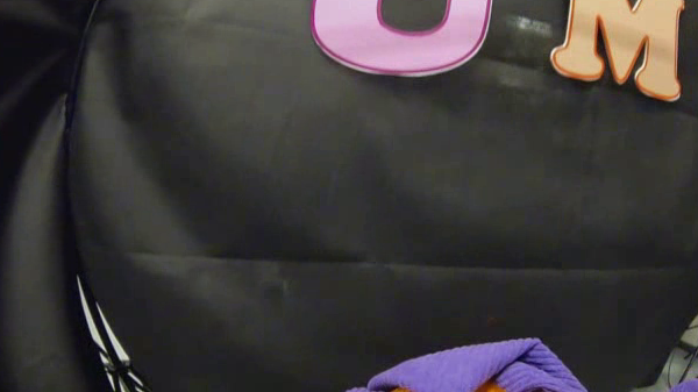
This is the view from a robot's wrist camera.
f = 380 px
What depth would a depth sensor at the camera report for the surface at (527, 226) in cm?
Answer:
50.2 centimeters
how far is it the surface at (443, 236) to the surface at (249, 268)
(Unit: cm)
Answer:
27.5 centimeters
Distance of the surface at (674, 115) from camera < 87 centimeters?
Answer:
yes
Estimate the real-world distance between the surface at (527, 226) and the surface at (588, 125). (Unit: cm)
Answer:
21.1 centimeters
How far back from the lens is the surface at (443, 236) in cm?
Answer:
50.3 centimeters
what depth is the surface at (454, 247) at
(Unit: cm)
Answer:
50.5 centimeters
